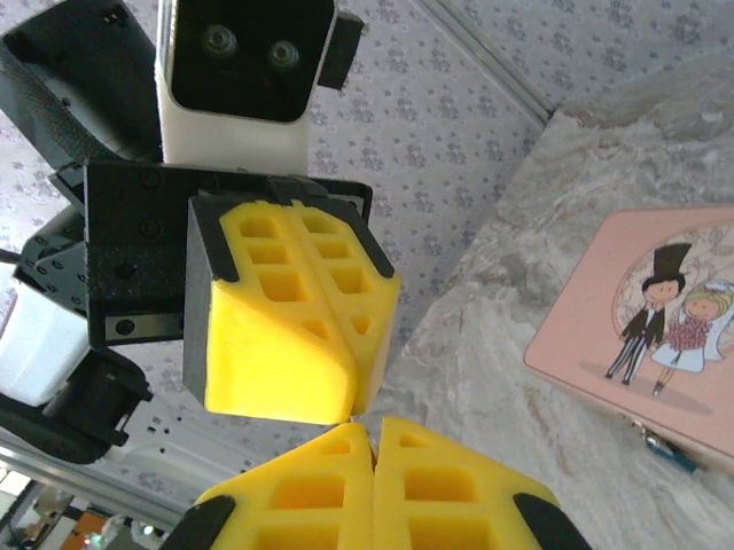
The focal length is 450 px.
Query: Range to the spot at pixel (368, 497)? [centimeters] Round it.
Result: 6
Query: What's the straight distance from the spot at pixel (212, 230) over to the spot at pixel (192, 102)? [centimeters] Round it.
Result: 4
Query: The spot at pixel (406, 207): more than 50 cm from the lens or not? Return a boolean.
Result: True
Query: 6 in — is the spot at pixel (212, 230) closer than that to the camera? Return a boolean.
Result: True
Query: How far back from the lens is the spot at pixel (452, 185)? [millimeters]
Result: 880
